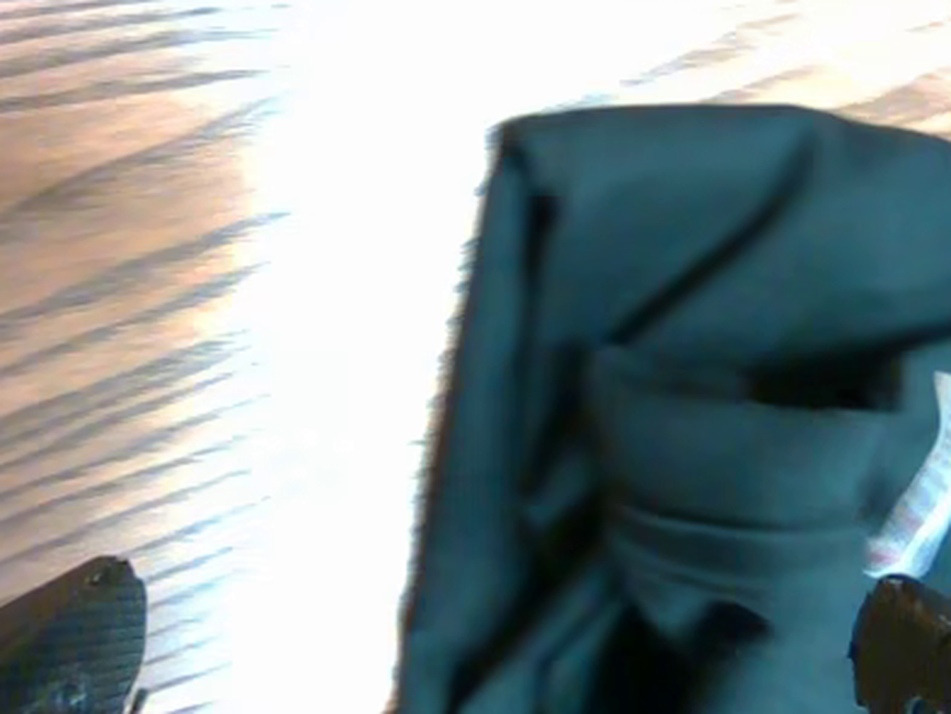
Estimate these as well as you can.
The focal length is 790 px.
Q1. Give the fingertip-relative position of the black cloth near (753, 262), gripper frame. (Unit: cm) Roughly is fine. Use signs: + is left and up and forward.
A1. [-6, 1, 10]

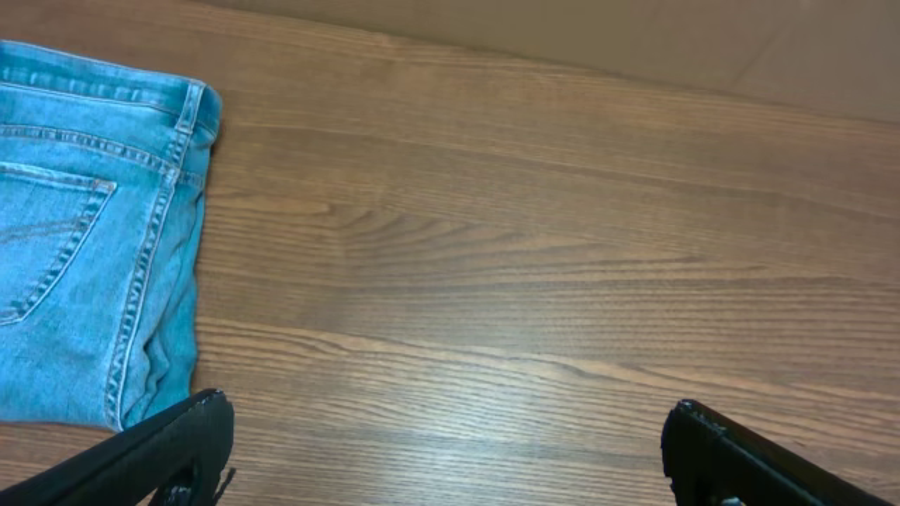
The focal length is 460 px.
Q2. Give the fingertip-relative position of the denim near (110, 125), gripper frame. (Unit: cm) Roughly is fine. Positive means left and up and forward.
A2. [28, 0, 31]

